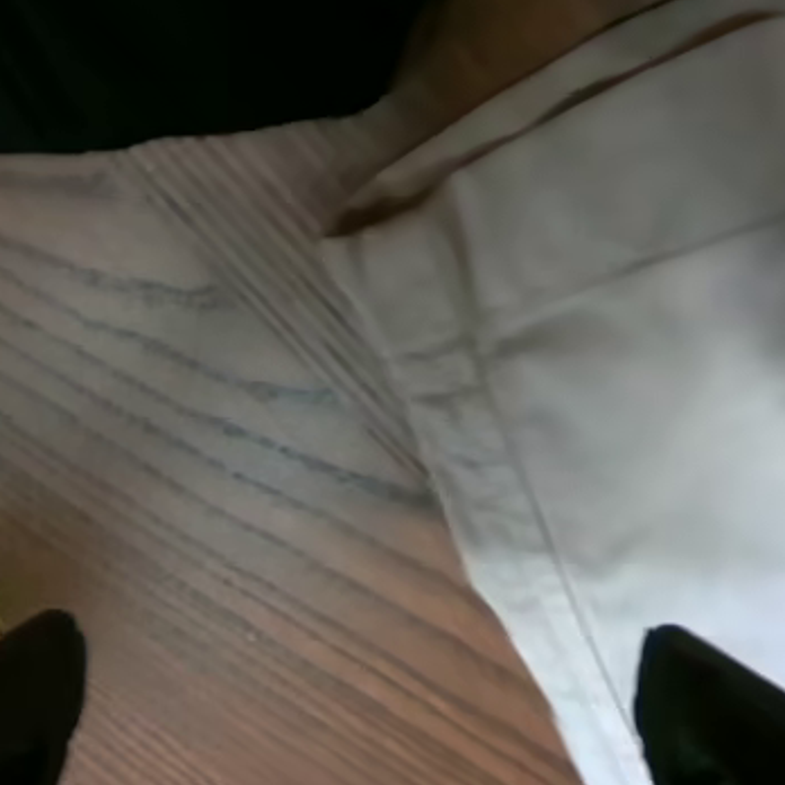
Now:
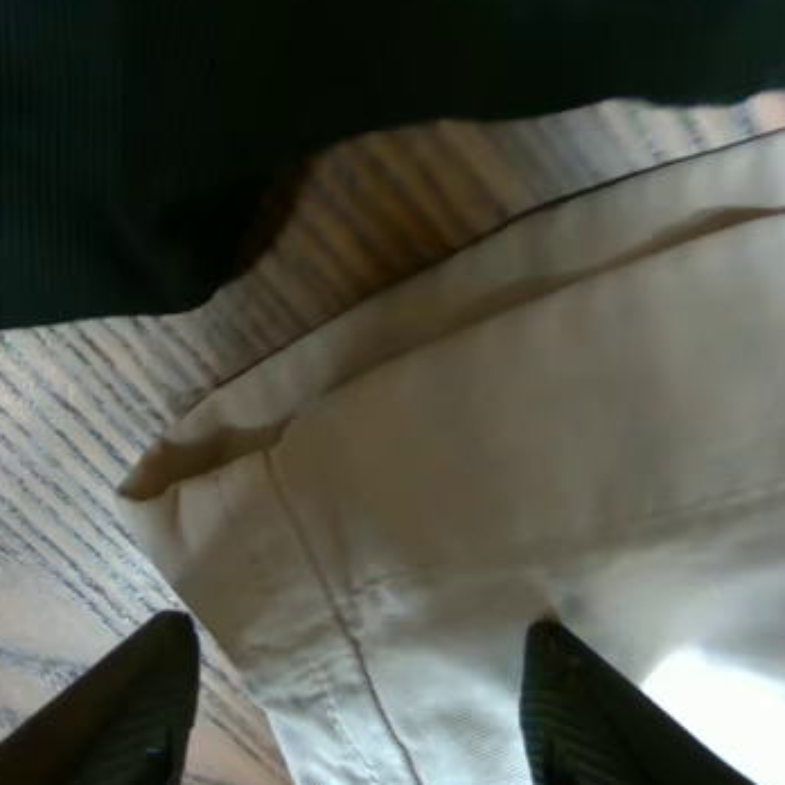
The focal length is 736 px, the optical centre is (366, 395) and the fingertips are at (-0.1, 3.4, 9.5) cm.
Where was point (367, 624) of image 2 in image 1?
[484, 342]
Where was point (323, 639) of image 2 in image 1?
[454, 352]
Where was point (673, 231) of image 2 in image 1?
[706, 32]
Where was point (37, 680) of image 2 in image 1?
[245, 398]
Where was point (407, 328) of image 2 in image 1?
[512, 121]
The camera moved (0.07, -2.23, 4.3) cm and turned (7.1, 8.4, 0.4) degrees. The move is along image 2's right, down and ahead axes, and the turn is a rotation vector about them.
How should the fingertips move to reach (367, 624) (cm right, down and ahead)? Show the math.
In image 1: (484, 342)
Lens distortion: small
With the camera's turn undone = (484, 342) rotated by (-7.1, -8.4, -0.4) degrees = (375, 433)
Parallax in y = 433 - 624 = -191 px
Pixels from centre = 433 - 395 = 38 px
Depth = (focal length * move down - pixels from centre * move ahead) / parallax = (736 * (-2.23) - 38 * 4.3) / (-191) = (-1641.28 - 163.4) / (-191) = -1804.68 / (-191) = 9.4 cm
Right of the camera = (x - centre x) * depth / focal length = (367 - 366) * 9.4 / 736 = 0.0 cm
Down from the camera = (y - centre y) * depth / focal length = (624 - 395) * 9.4 / 736 = 2.9 cm
From the fingertips = (right, down, depth) - fingertips = (0.0, 2.9, 9.4) - (-0.1, 3.4, 9.5) = (0.1, -0.5, -0.1) cm
Between the fingers? yes
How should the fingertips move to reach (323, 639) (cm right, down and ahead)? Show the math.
In image 1: (454, 352)
Lens distortion: small
With the camera's turn undone = (454, 352) rotated by (-7.1, -8.4, -0.4) degrees = (346, 443)
Parallax in y = 443 - 639 = -196 px
Pixels from centre = 443 - 395 = 48 px
Depth = (focal length * move down - pixels from centre * move ahead) / parallax = (736 * (-2.23) - 48 * 4.3) / (-196) = (-1641.28 - 206.4) / (-196) = -1847.68 / (-196) = 9.4 cm
Right of the camera = (x - centre x) * depth / focal length = (323 - 366) * 9.4 / 736 = -0.5 cm
Down from the camera = (y - centre y) * depth / focal length = (639 - 395) * 9.4 / 736 = 3.1 cm
From the fingertips = (right, down, depth) - fingertips = (-0.5, 3.1, 9.4) - (-0.1, 3.4, 9.5) = (-0.4, -0.3, -0.1) cm
Between the fingers? yes
